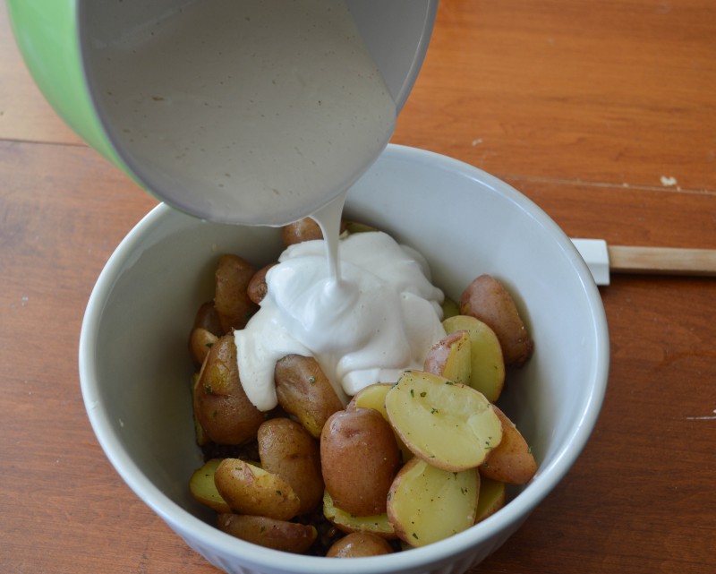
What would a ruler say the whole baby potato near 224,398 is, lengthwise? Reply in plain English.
around 5.2 centimeters

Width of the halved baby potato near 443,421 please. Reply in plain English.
It's about 3.9 centimeters across.

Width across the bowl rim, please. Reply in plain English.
I'd put it at 22.3 centimeters.

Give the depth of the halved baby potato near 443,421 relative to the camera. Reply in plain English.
Estimated at 55.9 centimeters.

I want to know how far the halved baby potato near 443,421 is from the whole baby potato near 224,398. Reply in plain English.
Around 12.0 centimeters, point to point.

